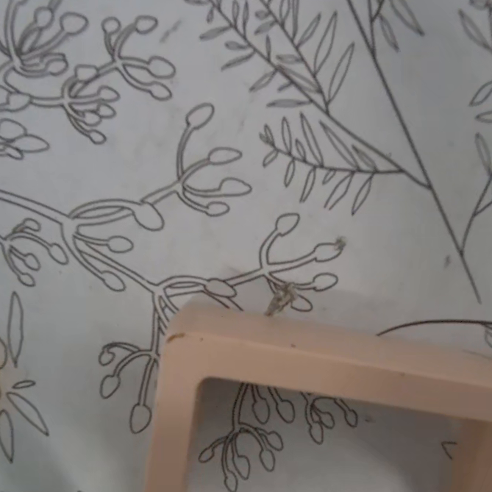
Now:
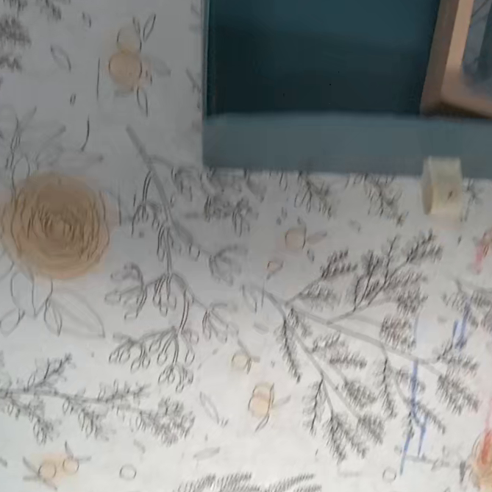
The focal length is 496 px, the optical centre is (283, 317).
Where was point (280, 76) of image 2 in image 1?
out of view
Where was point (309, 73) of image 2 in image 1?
out of view
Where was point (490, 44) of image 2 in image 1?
out of view
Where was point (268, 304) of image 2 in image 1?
out of view
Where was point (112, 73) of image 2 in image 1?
out of view
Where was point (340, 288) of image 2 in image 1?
out of view
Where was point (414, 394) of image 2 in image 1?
out of view
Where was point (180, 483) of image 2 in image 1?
out of view
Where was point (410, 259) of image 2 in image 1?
out of view
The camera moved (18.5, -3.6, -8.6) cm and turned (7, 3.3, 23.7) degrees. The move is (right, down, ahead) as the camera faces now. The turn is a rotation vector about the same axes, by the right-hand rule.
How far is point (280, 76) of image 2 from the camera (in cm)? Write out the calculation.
In image 1: out of view, so can't triangulate
Depth by eye ~ 21.0 cm
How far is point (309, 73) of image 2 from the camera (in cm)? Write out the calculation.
In image 1: out of view, so can't triangulate
Depth by eye ~ 21.2 cm
